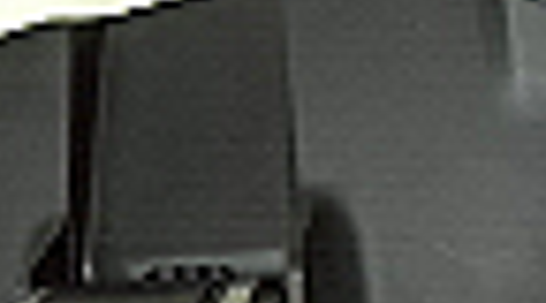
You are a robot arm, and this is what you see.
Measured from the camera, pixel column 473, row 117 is 17.6 inches away.
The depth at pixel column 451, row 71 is 18.0 inches.
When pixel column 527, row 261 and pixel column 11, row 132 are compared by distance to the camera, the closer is pixel column 527, row 261.
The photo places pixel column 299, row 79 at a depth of 19.1 inches.
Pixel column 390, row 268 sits 17.3 inches from the camera.
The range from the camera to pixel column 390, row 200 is 17.7 inches.
